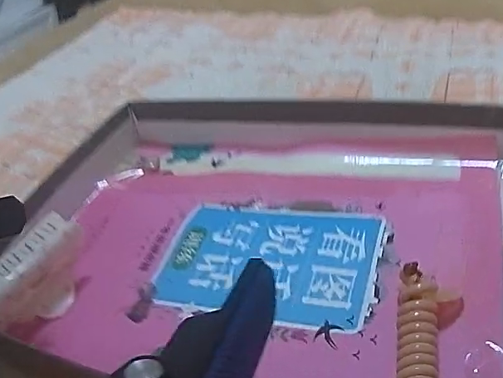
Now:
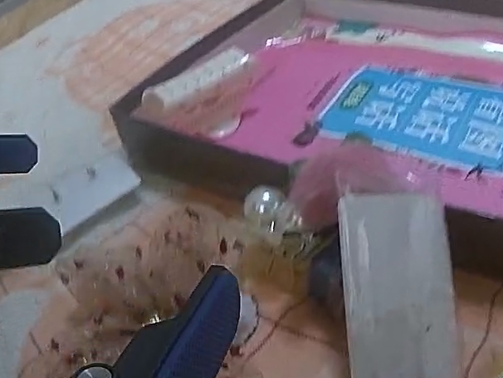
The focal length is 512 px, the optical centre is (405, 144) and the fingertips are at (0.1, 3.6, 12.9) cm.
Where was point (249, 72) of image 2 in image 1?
[72, 241]
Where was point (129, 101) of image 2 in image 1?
out of view
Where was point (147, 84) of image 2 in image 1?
out of view
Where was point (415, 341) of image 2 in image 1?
out of view
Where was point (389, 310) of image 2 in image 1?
out of view
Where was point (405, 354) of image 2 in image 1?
out of view
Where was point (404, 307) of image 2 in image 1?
out of view
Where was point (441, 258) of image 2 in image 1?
out of view
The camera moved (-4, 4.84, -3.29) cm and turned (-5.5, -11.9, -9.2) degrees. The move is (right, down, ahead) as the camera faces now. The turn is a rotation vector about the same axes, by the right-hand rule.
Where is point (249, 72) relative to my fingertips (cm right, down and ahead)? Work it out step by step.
Same point in image 1: (72, 241)
Lens distortion: too large to triangulate
Estimated depth ≈ 30.9 cm
Right of the camera ≈ -9.8 cm
Down from the camera ≈ -4.5 cm
From the fingertips = (right, down, depth) - fingertips = (-9.8, -4.5, 30.9) - (0.1, 3.6, 12.9) = (-9.9, -8.1, 18.0) cm
Would closing now pinch that exact spot? no
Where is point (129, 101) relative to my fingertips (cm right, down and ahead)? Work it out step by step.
Same point in image 1: out of view, so can't triangulate
Estimated depth ≈ 27.9 cm
Right of the camera ≈ -16.9 cm
Down from the camera ≈ -2.6 cm
From the fingertips = (right, down, depth) - fingertips = (-16.9, -2.6, 27.9) - (0.1, 3.6, 12.9) = (-17.0, -6.2, 15.0) cm
Would closing now pinch that exact spot? no
